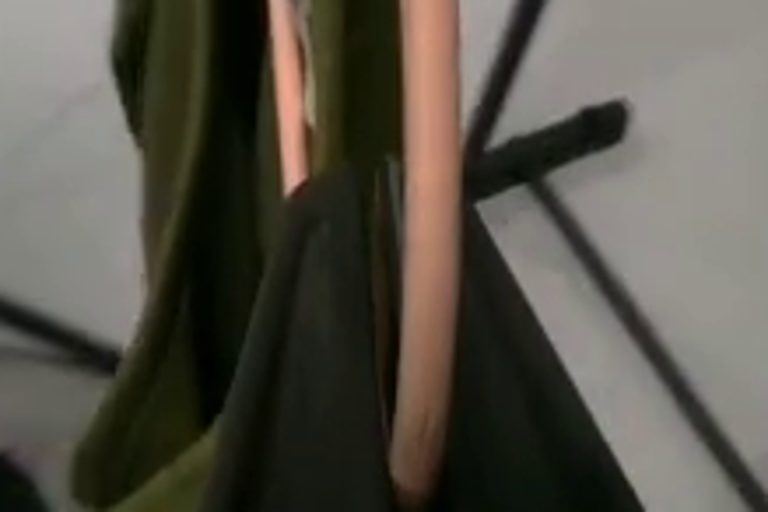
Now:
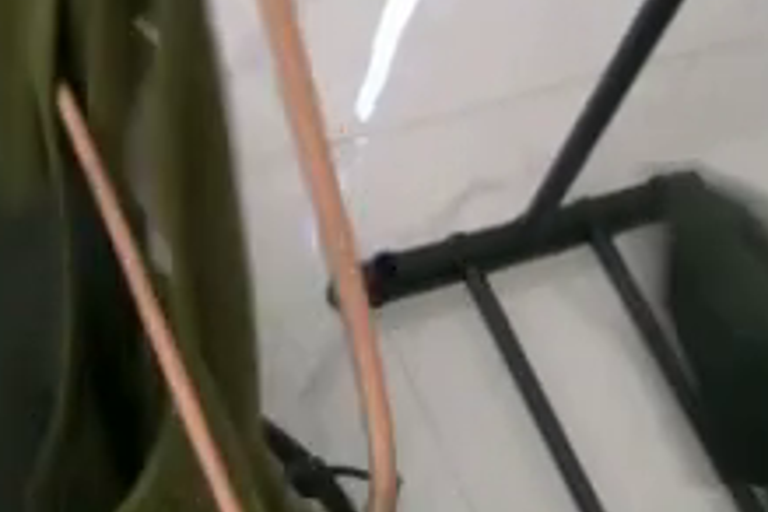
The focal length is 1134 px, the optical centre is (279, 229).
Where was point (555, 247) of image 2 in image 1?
[486, 191]
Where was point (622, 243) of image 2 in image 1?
[557, 180]
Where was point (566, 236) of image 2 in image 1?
[496, 180]
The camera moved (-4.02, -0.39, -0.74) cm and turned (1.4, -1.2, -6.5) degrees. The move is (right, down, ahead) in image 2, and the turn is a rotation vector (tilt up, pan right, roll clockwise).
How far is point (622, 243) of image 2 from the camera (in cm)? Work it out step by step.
In image 1: (557, 180)
Lens distortion: small
Corrected for the turn = (557, 180) rotated by (-1.4, 1.2, 6.5) degrees = (584, 241)
Parallax in x = 584 - 622 = -38 px
Pixels from centre = 584 - 279 = 305 px
Depth = (focal length * move right - pixels from centre * move ahead) / parallax = (1134 * (-4.02) - 305 * (-0.74)) / (-38) = (-4558.68 - (-225.7)) / (-38) = -4332.98 / (-38) = 114.0 cm
